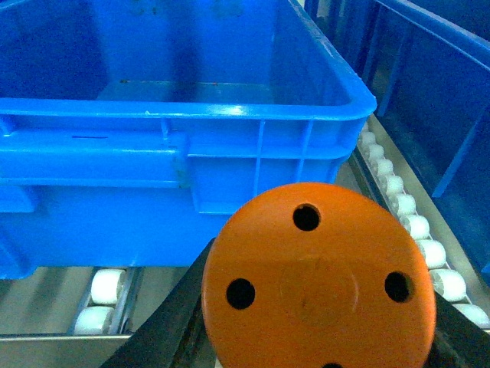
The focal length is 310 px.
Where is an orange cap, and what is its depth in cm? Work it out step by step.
Location: (318, 268)
Edges: (203, 275), (429, 275)
Apparent size = 429 - 203 = 226 px
Actual size ≈ 4.8 cm
Depth = focal length × actual size / apparent size = 310 × 4.8 / 226 = 6.6 cm
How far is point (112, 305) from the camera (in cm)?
26.3
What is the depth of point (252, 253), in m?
0.065
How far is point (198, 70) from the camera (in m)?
0.546
